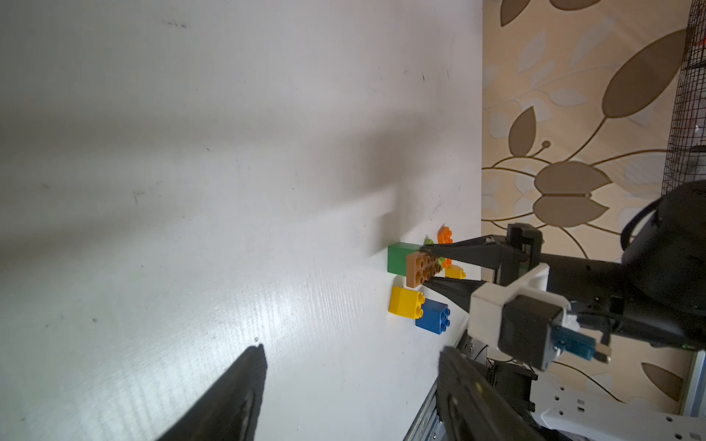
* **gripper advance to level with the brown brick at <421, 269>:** 0.166 m
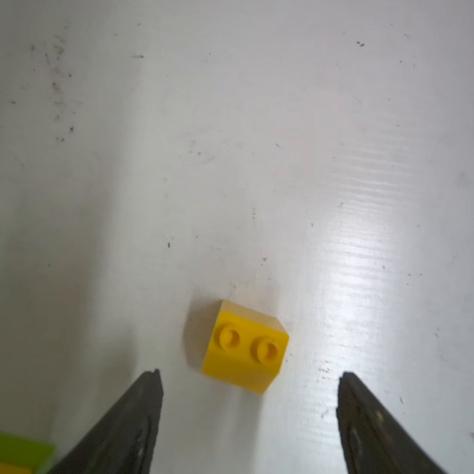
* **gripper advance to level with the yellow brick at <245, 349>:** 0.013 m
